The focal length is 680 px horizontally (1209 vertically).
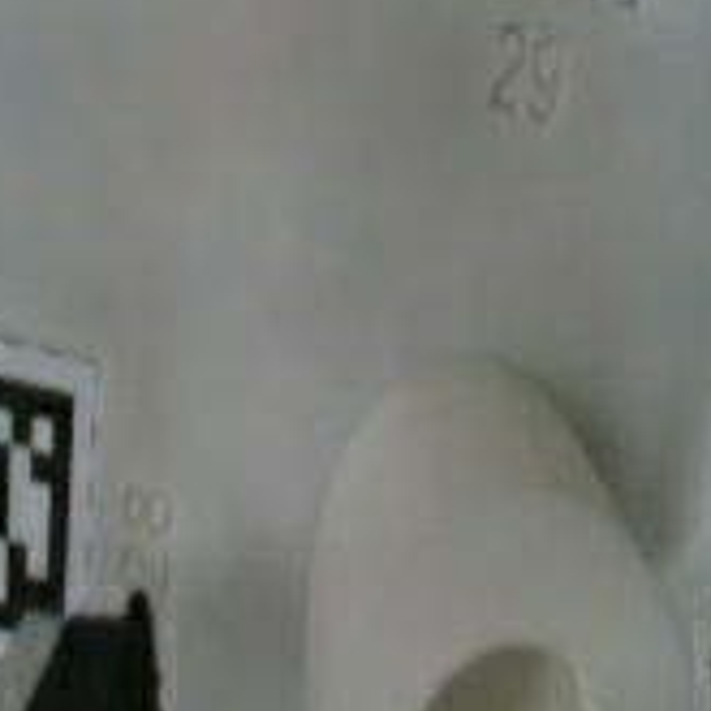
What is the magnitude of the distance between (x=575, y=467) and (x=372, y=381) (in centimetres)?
2.7

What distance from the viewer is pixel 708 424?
3.71 inches

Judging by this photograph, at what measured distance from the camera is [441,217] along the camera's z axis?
88 millimetres

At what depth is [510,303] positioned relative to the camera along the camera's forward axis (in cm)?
9.0

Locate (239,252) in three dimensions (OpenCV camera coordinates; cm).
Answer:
(-1.5, -0.7, 8.8)

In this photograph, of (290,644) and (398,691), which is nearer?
(398,691)

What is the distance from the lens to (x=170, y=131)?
0.278 feet

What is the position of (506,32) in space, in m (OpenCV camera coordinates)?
(0.019, -0.023, 0.084)

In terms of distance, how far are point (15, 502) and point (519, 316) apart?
0.067 m

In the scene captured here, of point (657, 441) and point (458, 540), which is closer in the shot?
point (458, 540)

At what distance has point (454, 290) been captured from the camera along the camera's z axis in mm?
90

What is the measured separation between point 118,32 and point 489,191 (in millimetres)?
47

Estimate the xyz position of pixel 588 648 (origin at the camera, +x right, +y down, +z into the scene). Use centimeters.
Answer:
(2.5, 1.8, 7.2)

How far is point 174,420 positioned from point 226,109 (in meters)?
0.024

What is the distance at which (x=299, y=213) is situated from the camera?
3.43 inches

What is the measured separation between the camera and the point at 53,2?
8.2 centimetres

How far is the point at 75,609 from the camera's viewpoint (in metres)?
0.094

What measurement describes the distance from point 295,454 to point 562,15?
0.156ft

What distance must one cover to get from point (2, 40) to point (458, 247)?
57 mm

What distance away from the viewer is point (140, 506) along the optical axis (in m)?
0.092

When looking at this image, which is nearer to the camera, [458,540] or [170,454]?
[458,540]
